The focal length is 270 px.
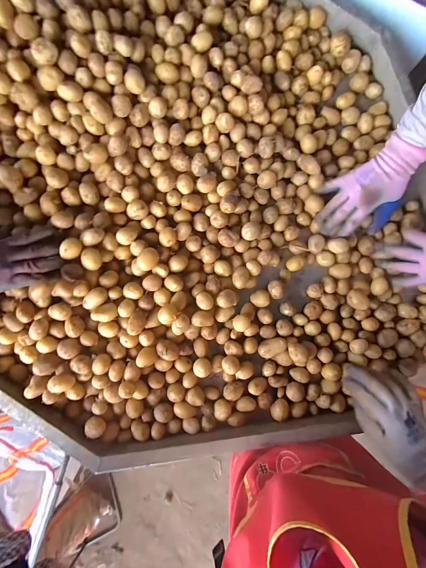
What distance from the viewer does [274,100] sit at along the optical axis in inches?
20.43

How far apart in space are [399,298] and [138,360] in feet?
1.679

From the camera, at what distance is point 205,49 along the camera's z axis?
0.490 metres

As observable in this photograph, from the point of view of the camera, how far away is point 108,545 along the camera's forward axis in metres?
1.149

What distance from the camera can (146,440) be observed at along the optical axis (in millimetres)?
466

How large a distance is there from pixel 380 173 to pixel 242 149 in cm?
24.8

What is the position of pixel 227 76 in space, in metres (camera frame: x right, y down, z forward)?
(0.027, -0.391, 0.502)

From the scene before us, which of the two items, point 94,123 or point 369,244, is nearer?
point 94,123

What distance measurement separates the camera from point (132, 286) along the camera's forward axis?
46.4 cm

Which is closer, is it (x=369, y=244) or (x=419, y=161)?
(x=419, y=161)

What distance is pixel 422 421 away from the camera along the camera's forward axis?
15.19 inches

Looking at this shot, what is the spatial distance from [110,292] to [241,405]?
30.8cm

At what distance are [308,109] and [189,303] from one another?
18.00 inches

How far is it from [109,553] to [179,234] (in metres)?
1.467

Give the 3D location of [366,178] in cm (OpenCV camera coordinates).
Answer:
(27.9, -19.1, 48.2)

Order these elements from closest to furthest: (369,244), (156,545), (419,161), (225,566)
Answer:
(225,566)
(419,161)
(369,244)
(156,545)

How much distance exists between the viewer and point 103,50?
1.417 ft

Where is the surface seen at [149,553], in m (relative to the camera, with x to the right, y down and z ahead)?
(-0.277, 1.171, 1.155)

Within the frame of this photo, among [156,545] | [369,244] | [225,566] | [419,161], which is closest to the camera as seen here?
[225,566]

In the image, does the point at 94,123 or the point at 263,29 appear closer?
the point at 94,123

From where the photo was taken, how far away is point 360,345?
19.37 inches

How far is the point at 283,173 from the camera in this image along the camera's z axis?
0.525 meters

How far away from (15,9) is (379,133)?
26.37 inches
